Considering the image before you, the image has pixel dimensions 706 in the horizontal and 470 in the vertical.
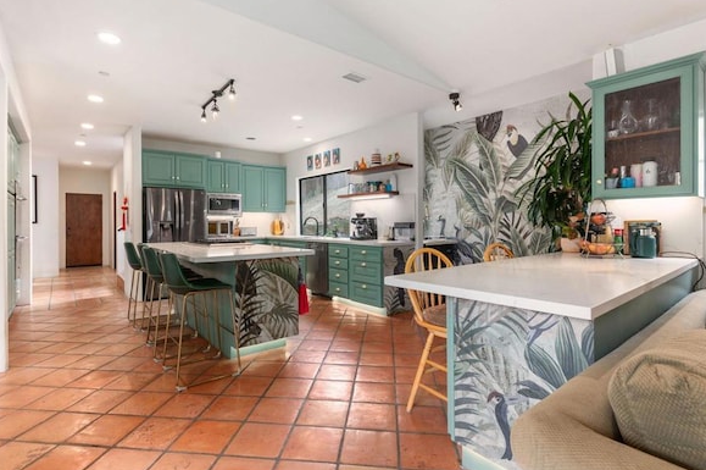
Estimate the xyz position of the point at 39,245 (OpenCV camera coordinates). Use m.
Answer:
(-6.52, 0.22, 7.56)

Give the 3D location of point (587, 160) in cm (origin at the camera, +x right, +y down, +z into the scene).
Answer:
(188, -60, 297)

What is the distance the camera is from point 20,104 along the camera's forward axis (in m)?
3.81

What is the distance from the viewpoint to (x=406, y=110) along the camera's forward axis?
4624 millimetres

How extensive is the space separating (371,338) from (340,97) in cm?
263

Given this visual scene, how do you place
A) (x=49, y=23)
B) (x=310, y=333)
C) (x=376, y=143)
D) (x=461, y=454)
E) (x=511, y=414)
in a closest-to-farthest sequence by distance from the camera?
(x=511, y=414) < (x=461, y=454) < (x=49, y=23) < (x=310, y=333) < (x=376, y=143)

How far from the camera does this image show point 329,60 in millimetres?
3157

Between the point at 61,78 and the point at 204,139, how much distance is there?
264 cm

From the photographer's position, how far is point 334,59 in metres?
3.13

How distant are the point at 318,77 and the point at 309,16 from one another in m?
0.76

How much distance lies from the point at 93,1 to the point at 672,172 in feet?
12.8

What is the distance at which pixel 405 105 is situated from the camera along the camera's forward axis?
4424 millimetres

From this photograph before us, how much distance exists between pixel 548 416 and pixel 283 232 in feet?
22.1

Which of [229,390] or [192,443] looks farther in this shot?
[229,390]

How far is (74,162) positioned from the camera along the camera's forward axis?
8.25m

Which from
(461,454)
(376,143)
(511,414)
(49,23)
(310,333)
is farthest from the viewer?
(376,143)

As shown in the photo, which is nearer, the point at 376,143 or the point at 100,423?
the point at 100,423

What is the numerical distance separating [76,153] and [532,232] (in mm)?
8135

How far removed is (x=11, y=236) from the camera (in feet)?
13.6

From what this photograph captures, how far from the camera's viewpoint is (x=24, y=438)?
6.47ft

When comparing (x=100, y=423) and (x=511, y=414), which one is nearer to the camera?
(x=511, y=414)

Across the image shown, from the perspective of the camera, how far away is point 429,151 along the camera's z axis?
204 inches

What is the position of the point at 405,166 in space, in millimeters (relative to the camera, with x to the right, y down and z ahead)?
(680, -891, 4767)
